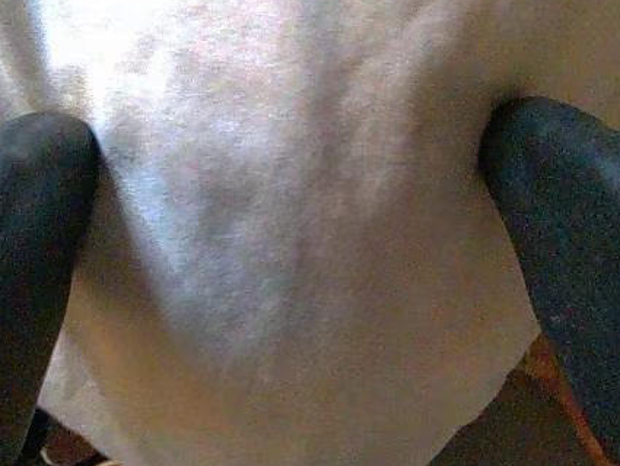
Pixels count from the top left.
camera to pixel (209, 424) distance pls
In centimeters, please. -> 10.4
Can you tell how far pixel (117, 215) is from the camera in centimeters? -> 8.5
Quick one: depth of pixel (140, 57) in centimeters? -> 8.0
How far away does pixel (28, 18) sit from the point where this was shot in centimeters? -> 8.3
